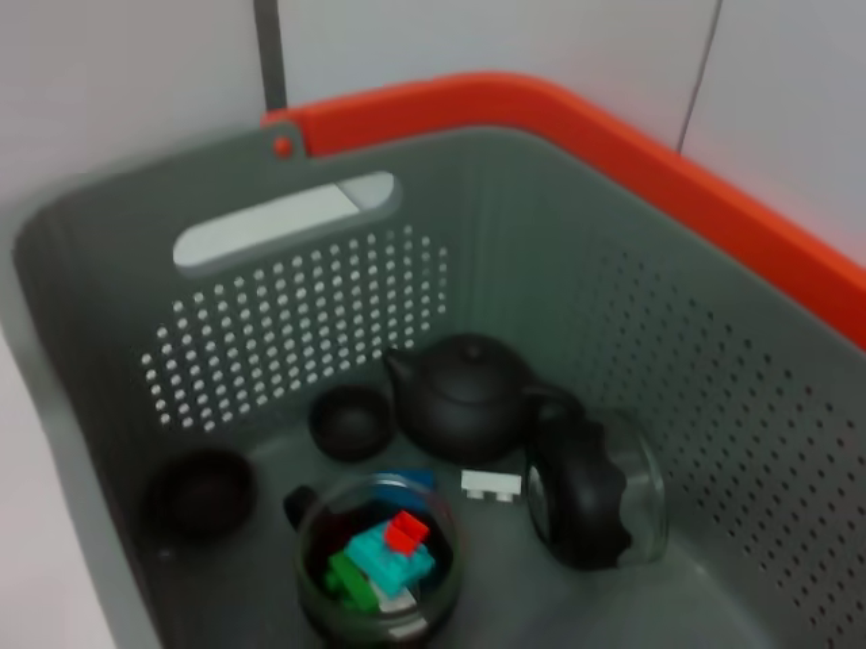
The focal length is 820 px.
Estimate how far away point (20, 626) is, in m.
0.378
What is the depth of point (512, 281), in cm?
44.8
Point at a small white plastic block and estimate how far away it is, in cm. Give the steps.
Pixel: (476, 483)
Edges: (462, 484), (521, 489)
Size in pixels = √((521 − 462)² + (489 − 484)²) = 59 px
Physical size ≈ 3.1 cm
Distance from the camera = focal length × physical size / size in pixels = 820 × 3.1 / 59 = 43.1 cm
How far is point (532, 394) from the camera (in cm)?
43.2
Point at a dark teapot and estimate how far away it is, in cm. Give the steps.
Pixel: (467, 395)
Edges: (396, 414), (540, 384)
Size in pixels = √((540 − 396)² + (414 − 384)²) = 147 px
Physical size ≈ 8.0 cm
Distance from the camera = focal length × physical size / size in pixels = 820 × 8.0 / 147 = 44.6 cm
